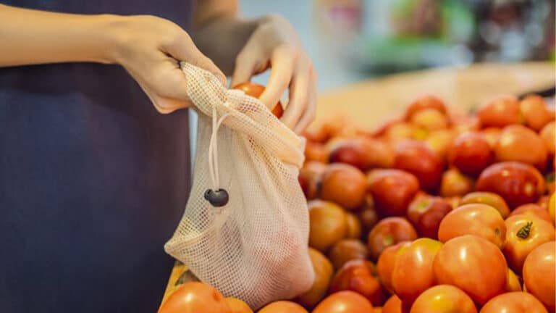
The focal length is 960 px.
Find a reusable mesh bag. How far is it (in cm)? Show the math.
Position in the image: (255, 199)
Edges: (210, 73), (260, 306)
Size in pixels = sqrt((260 - 210)^2 + (306 - 73)^2) = 238 px
Real size ≈ 24.0 cm
Depth = focal length * real size / size in pixels = 960 * 24.0 / 238 = 96.8 cm
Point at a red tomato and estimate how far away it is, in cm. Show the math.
Position in the image: (472, 267)
Edges: (439, 251), (505, 283)
Size in pixels = sqrt((505 - 439)^2 + (283 - 251)^2) = 73 px
Real size ≈ 6.6 cm
Depth = focal length * real size / size in pixels = 960 * 6.6 / 73 = 86.8 cm
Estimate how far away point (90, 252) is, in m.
1.067
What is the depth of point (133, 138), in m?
1.093
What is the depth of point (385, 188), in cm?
118.3
